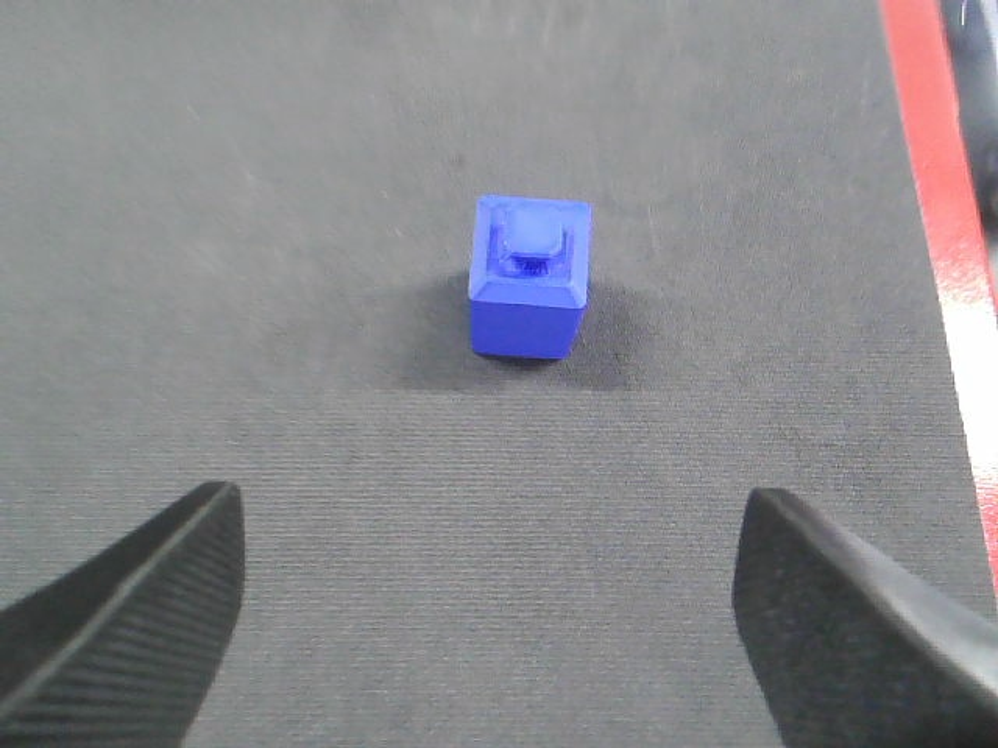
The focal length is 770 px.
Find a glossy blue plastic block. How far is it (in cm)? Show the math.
Pixel: (527, 284)
Opposite edges: (470, 273), (586, 282)
Span in the image = √((586 - 470)² + (282 - 273)²) = 116 px
Physical span ≈ 4.5 cm
Depth = focal length × physical span / span in the image = 770 × 4.5 / 116 = 29.9 cm
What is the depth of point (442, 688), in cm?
31.7
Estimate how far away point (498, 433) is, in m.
0.35
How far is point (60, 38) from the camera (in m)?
0.41
